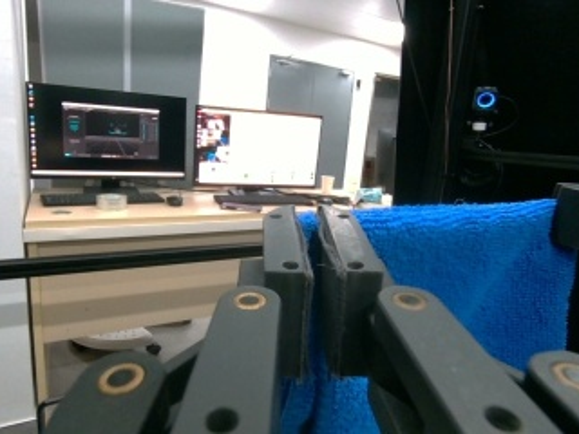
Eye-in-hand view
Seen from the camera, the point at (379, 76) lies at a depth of 17 ft.
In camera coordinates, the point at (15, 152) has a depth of 3 ft.
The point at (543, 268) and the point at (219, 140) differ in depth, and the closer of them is the point at (543, 268).
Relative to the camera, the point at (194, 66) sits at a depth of 6 ft.
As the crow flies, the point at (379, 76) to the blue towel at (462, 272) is 18 ft.
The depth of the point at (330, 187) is 7 ft.
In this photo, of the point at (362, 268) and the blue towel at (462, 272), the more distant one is the blue towel at (462, 272).
